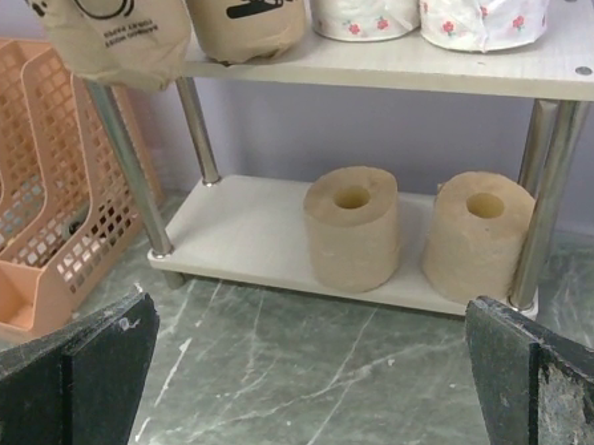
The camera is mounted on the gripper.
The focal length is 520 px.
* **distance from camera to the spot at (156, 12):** 389 millimetres.
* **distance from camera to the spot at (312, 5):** 489 millimetres.
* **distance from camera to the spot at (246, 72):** 470 millimetres.
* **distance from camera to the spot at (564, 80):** 390 millimetres.
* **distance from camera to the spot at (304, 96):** 752 millimetres.
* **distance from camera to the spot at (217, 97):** 797 millimetres.
